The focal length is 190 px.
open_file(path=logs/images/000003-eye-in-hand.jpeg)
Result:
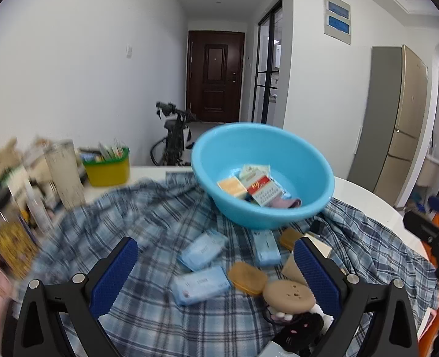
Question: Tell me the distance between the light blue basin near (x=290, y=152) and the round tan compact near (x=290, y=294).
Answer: 35.7 centimeters.

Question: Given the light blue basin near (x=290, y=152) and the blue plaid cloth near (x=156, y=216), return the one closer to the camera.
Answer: The blue plaid cloth.

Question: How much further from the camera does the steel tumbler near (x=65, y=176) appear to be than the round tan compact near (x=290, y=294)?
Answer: 11.1 centimeters.

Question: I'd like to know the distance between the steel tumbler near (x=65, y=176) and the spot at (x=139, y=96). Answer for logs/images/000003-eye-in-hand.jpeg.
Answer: 130.6 centimeters.

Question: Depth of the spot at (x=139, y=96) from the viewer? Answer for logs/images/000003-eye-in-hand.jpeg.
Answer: 138.5 centimeters.

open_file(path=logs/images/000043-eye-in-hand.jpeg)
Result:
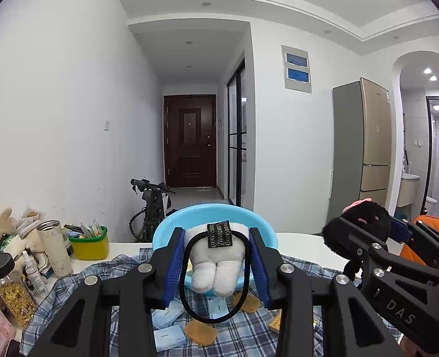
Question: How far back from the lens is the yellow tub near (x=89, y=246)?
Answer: 46.5 centimeters.

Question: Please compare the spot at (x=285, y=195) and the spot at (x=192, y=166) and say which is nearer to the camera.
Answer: The spot at (x=285, y=195).

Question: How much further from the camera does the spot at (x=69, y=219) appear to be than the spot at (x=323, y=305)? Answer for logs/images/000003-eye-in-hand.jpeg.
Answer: 25.1 centimeters.

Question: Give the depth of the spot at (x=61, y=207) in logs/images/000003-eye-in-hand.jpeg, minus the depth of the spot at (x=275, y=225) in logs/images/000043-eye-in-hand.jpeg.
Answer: -152.6 centimeters.

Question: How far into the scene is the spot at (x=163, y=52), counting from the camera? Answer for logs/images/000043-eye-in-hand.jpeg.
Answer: 221.5 centimeters.

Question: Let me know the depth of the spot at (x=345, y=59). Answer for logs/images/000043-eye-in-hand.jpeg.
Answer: 159.5 centimeters.

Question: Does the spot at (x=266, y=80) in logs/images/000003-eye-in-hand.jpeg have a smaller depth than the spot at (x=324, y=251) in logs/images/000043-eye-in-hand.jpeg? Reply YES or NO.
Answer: NO.

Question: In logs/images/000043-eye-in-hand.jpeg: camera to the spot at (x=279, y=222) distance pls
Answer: 189.2 centimeters.

